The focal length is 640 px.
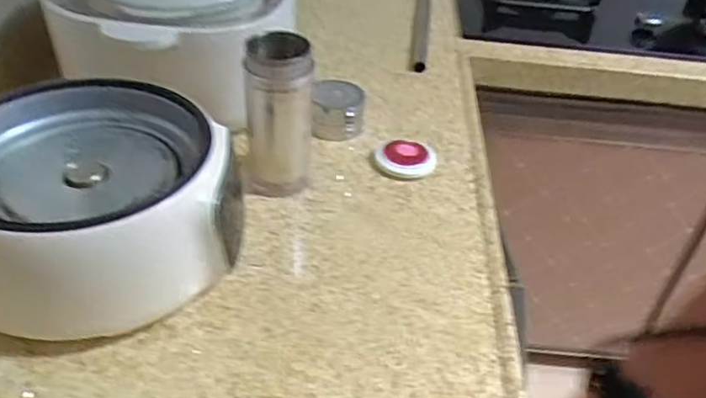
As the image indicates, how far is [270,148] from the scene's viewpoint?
0.671 m

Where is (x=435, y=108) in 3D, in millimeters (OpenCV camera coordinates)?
(110, -120, 844)

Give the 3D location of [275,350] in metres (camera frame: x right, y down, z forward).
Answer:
(-0.064, 0.126, 0.533)

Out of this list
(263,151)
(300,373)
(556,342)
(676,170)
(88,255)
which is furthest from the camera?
(556,342)

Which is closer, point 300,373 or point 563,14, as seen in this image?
point 300,373

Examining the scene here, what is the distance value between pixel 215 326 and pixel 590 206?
812 mm

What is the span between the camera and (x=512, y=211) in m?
1.163

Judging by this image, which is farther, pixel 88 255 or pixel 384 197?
pixel 384 197

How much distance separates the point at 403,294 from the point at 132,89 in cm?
32.1

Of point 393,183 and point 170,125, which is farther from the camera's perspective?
point 393,183

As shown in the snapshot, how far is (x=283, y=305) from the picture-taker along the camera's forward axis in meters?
0.568

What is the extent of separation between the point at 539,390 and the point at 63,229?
1.209 metres

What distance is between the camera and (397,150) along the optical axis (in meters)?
0.744

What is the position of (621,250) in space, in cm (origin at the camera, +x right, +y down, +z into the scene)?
(51.4, 9.8, 121.0)

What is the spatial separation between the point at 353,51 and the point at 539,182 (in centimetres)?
42.1

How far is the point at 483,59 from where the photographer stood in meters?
0.975

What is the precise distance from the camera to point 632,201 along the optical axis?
113.0cm

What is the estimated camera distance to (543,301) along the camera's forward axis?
4.310 ft

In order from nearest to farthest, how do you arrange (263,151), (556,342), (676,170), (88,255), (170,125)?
(88,255) → (170,125) → (263,151) → (676,170) → (556,342)

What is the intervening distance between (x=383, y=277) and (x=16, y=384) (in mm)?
313

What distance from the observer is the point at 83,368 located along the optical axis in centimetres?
50.9

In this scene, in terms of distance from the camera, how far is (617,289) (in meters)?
1.279

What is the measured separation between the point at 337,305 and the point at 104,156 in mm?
245
